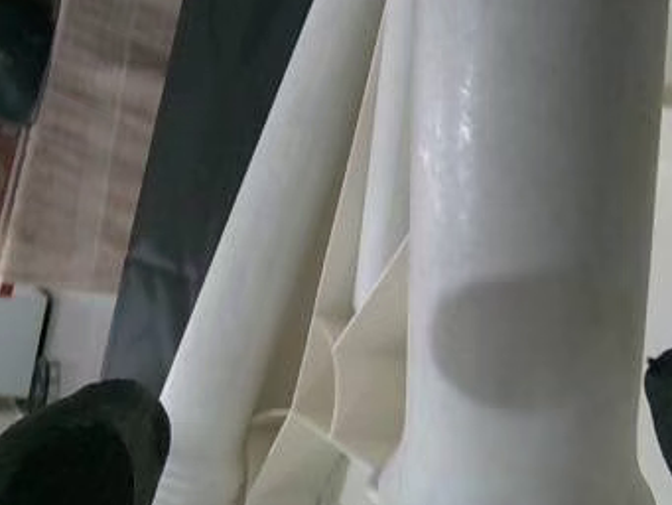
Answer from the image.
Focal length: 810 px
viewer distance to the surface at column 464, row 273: 9.2 centimetres.
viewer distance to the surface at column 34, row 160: 122.9 centimetres.
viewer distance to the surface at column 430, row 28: 8.8 centimetres.
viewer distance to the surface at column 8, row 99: 121.0 centimetres.
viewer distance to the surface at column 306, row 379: 31.7 centimetres.
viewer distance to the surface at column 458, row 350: 9.5 centimetres.
